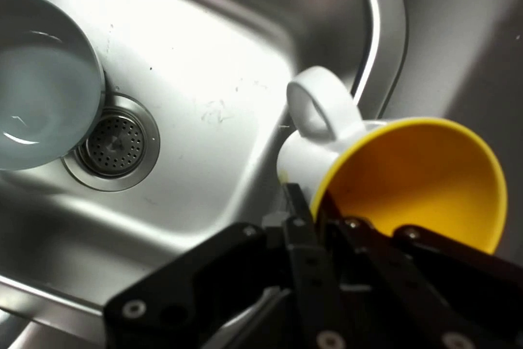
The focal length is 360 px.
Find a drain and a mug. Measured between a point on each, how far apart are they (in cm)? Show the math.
Drain: at (111, 163), depth ~ 43.6 cm
Mug: at (406, 171), depth ~ 18.4 cm
Gap across the image ~ 23.9 cm
Depth gap = 43.6 - 18.4 = 25.2 cm
Straight-line distance = sqrt(gap across the image**2 + depth gap**2) = sqrt(23.9**2 + 25.2**2) = 34.7 cm
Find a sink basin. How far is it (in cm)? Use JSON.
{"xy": [40, 243], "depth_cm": 37.6}
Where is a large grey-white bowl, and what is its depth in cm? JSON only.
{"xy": [12, 80], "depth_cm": 41.0}
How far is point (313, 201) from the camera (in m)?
0.15
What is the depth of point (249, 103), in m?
0.44
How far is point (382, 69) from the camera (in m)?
0.30
